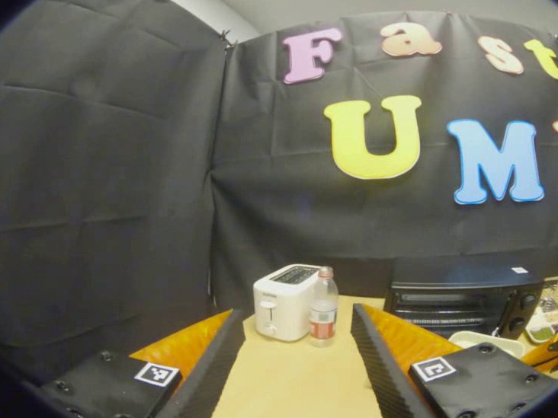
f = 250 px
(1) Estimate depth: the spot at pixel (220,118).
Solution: The depth is 1065 millimeters.
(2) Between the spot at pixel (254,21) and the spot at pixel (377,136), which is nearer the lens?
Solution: The spot at pixel (377,136) is the nearer one.
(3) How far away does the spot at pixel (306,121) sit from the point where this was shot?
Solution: About 920 millimeters from the camera.
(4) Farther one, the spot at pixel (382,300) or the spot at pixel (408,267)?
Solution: The spot at pixel (382,300) is deeper.
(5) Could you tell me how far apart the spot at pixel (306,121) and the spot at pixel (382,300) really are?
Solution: Estimated: 831 millimeters.
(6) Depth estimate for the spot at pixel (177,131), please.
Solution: Roughly 870 millimeters from the viewpoint.
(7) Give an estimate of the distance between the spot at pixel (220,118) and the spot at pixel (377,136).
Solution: That's roughly 718 millimeters.
